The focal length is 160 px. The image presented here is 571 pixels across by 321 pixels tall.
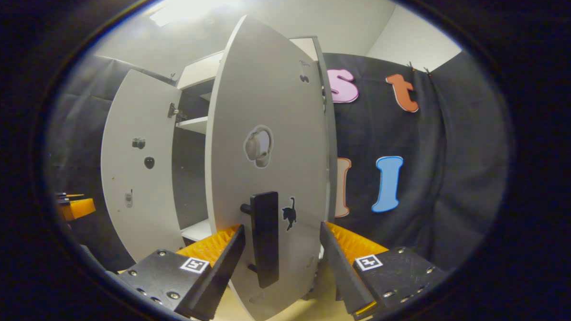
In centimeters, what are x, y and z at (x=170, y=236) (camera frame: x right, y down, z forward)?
(-36.6, 27.7, 32.6)

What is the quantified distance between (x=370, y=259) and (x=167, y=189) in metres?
0.520

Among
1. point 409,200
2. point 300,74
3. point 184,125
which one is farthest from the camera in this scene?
point 409,200

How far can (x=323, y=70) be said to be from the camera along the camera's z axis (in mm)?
312

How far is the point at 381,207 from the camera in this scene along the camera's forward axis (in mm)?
578

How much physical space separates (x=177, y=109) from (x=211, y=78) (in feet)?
0.561

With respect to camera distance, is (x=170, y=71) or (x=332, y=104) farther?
(x=170, y=71)

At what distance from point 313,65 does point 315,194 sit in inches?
13.19

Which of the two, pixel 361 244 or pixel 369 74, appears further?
pixel 369 74

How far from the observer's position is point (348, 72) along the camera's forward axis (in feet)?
1.965

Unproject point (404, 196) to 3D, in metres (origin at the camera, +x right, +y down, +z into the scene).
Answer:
(0.568, 0.193, 0.551)

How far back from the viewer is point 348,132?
59.9 centimetres

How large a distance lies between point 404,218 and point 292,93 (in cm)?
80.6

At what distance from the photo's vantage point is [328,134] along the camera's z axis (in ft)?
0.978

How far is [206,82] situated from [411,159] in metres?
0.907

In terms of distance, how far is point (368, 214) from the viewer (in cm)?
59.1

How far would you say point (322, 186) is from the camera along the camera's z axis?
285mm

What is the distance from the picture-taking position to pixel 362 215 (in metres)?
0.596

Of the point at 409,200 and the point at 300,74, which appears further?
the point at 409,200

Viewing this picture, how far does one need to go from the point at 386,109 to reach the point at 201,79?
767mm

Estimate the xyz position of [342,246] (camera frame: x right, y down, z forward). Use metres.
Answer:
(0.045, 0.075, 0.096)

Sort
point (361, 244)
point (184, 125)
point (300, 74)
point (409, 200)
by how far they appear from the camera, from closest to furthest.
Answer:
point (361, 244) → point (300, 74) → point (184, 125) → point (409, 200)

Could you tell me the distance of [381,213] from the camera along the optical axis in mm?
578
